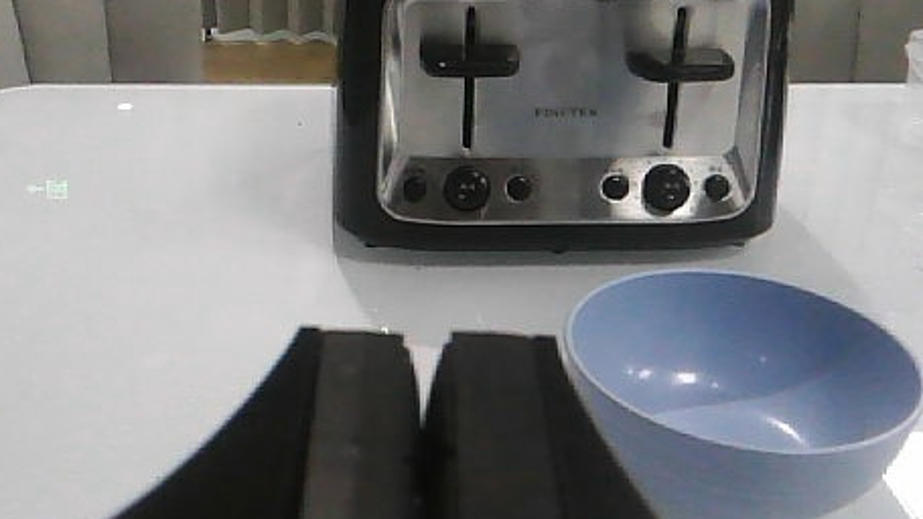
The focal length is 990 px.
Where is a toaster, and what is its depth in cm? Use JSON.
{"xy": [564, 80], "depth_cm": 55.2}
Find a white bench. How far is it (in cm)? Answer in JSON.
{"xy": [80, 264], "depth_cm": 57.4}
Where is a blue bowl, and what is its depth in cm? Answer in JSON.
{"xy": [741, 392], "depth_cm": 44.2}
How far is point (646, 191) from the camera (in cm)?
56.8
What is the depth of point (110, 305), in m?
0.529
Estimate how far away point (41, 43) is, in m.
1.506
